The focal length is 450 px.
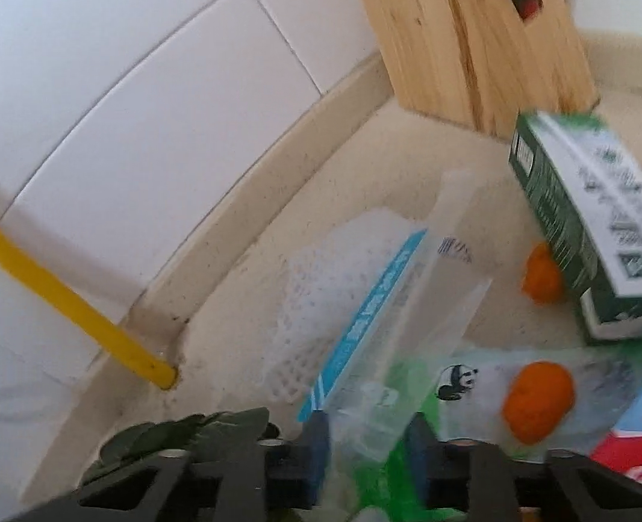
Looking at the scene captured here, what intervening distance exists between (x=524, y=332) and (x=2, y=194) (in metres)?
0.331

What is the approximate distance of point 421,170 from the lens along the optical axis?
316 millimetres

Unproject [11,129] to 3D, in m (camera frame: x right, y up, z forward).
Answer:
(-0.208, 0.094, 0.238)

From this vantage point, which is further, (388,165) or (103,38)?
(388,165)

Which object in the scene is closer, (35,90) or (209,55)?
(35,90)

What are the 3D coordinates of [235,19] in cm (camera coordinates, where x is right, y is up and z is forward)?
(-7.1, 19.0, 31.0)

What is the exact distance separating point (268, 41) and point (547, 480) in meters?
0.354

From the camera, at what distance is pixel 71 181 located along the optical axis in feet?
0.907

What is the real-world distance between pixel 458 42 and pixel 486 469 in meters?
0.257

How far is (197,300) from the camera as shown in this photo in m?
0.349

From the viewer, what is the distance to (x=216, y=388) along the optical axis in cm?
28.5

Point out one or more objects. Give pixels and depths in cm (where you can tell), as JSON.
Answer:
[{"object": "panda-printed wrapper", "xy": [467, 382]}, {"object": "green carton", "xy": [598, 224], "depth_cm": 15.3}]

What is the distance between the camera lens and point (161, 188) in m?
0.321

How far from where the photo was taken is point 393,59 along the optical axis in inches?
12.77

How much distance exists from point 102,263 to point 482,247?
0.263 metres

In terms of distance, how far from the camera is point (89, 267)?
0.985 feet

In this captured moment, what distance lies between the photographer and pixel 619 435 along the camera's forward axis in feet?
0.338

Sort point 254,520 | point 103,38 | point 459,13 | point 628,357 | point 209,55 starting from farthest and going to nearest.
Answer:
point 209,55 → point 103,38 → point 459,13 → point 628,357 → point 254,520
